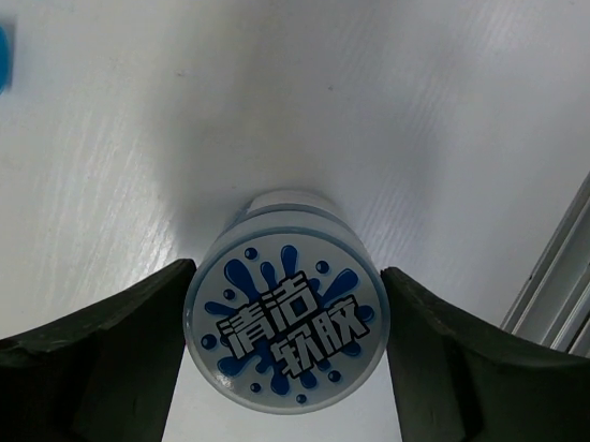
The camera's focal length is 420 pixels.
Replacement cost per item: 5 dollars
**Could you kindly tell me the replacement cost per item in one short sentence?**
The replacement cost is 5 dollars per item.

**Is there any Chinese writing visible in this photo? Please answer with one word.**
Yes

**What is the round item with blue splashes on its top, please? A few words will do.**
A container of cleaning gel

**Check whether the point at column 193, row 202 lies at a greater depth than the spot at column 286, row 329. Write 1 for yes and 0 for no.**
1

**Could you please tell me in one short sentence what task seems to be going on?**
A gripper seems to be grasping or moving a round-topped container on a pale surface.

